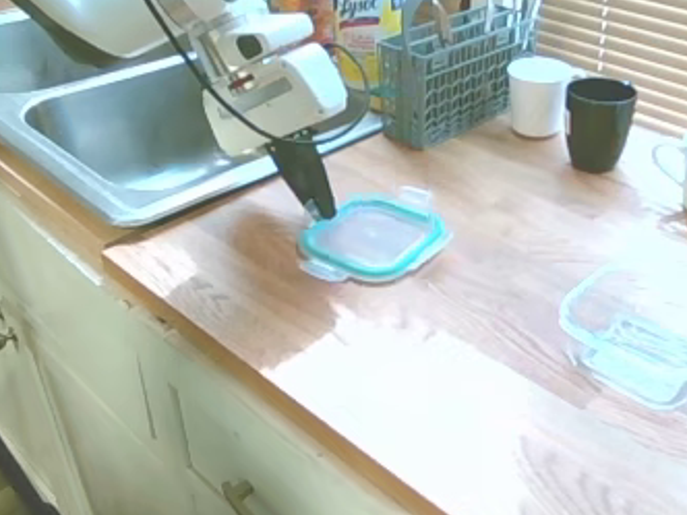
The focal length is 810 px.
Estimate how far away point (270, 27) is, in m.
0.776
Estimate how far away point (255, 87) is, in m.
0.832
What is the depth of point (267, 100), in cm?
82.4
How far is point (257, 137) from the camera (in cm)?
86.6
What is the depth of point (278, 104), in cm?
81.6
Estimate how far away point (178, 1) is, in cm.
70.4
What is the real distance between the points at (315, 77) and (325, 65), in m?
0.020
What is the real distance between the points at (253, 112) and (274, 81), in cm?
5.8
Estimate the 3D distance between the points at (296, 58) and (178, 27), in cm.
11.0
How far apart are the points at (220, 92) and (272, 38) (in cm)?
13.7
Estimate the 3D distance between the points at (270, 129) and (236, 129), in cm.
5.9
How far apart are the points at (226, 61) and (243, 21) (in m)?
0.042
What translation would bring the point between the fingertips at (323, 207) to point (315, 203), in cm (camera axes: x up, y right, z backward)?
0.5, -0.9, 0.0
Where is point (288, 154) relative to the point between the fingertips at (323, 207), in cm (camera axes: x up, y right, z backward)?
5.8, -3.6, 1.4
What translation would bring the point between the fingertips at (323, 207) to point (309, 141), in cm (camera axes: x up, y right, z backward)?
7.0, -1.1, 3.2
